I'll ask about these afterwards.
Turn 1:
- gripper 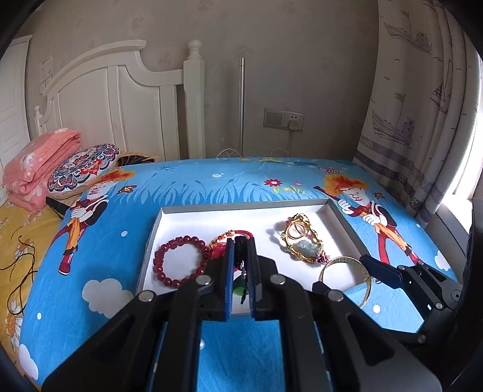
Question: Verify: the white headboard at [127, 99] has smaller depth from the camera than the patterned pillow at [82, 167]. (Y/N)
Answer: N.

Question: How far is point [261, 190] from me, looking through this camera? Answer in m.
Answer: 0.384m.

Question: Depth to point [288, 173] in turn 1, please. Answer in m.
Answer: 0.450m.

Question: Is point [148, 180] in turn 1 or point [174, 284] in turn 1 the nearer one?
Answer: Point [174, 284] in turn 1.

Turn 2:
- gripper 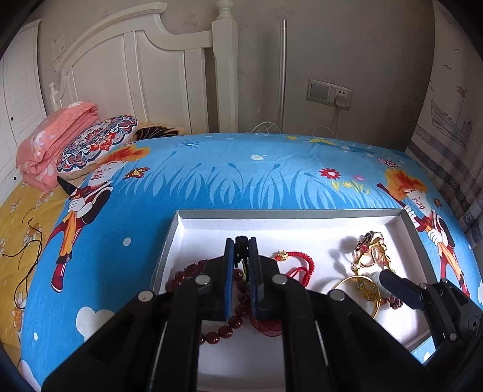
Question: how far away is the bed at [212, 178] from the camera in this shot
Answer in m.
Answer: 0.275m.

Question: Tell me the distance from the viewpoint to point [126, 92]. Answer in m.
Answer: 0.663m.

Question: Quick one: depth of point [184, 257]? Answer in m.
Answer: 0.172m.

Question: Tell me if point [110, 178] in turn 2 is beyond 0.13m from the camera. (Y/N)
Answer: Y.

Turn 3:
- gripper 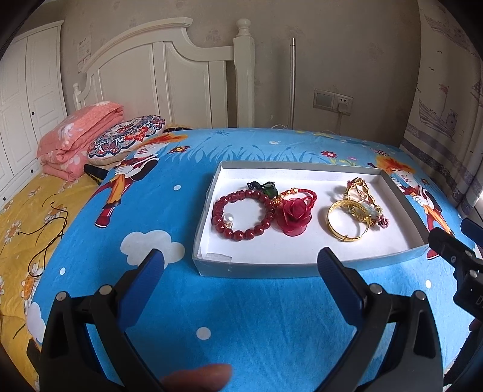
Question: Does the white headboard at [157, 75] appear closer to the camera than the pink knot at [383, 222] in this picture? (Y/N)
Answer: N.

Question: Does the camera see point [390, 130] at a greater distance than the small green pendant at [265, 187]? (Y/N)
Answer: Y.

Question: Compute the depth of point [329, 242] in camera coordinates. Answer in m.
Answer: 0.192m.

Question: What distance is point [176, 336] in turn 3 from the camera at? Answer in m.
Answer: 0.121m.

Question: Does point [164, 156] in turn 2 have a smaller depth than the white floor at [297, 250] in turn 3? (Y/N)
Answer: N.

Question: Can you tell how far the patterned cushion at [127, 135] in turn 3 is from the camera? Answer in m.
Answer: 0.558m.

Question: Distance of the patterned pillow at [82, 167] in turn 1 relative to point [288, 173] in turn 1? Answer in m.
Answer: 0.698m.

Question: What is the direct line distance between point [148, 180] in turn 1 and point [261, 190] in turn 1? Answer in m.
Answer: 0.255m.

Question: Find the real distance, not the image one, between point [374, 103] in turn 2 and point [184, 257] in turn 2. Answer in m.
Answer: 0.789m.

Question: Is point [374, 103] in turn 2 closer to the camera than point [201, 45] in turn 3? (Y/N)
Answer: Y.

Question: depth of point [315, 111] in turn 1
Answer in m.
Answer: 0.710m.

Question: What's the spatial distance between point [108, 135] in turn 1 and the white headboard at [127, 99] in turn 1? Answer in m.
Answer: 0.243m.

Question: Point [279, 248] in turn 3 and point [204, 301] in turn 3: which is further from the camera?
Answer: Point [279, 248] in turn 3.

